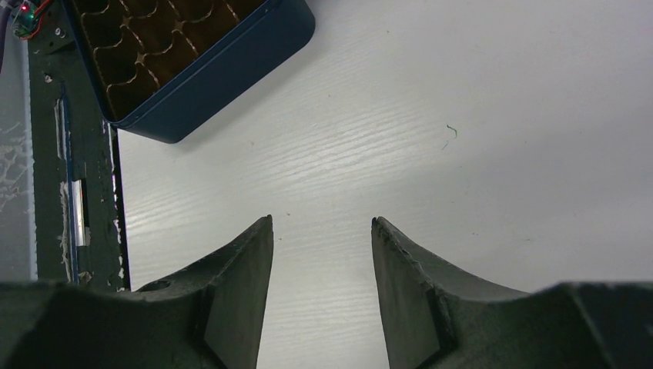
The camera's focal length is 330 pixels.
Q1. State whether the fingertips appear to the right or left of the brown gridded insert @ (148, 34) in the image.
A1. Right.

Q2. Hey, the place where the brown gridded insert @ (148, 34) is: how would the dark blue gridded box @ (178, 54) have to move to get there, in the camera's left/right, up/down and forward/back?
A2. Left: 3.2 cm, up: 2.2 cm and forward: 1.1 cm.

